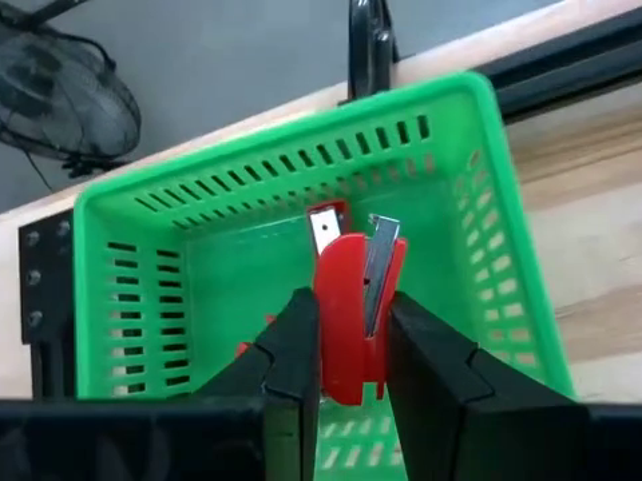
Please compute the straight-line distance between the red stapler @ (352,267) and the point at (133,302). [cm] 10.9
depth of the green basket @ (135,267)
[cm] 17.6
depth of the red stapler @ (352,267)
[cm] 9.8
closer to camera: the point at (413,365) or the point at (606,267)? point at (413,365)
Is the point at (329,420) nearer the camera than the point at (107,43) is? Yep.
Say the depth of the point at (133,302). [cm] 16.9
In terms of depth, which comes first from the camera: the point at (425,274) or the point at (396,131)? point at (396,131)
